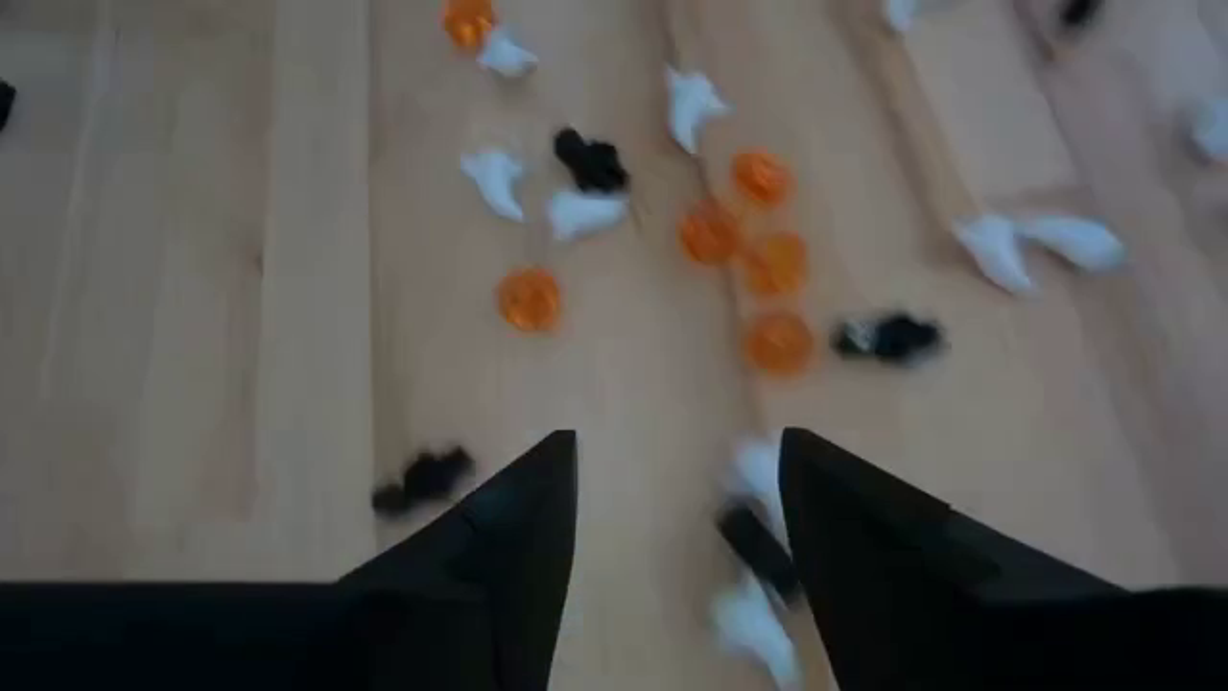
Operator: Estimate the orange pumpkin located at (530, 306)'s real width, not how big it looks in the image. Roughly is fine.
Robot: approximately 22mm
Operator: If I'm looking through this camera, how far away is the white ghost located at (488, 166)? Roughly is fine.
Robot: approximately 250mm
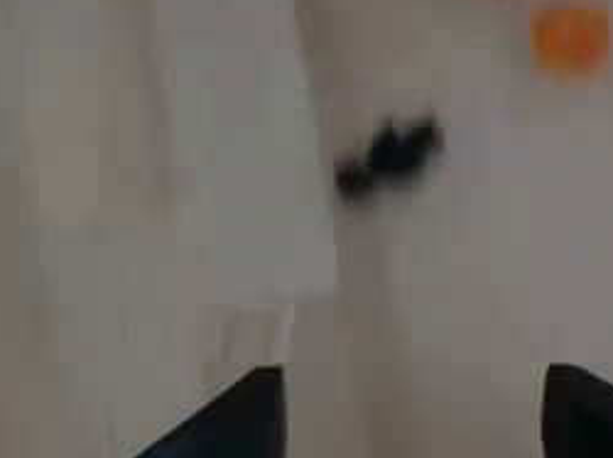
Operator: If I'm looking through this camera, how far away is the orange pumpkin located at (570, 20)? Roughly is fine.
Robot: approximately 241mm
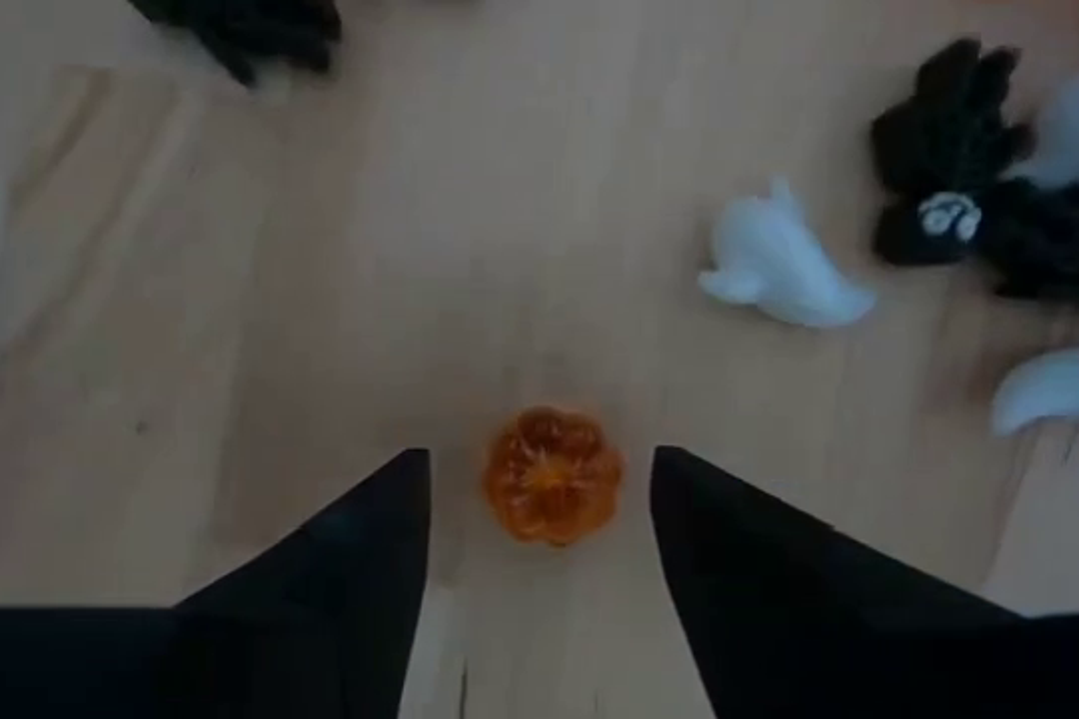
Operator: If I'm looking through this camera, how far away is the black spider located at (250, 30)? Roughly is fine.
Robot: approximately 103mm
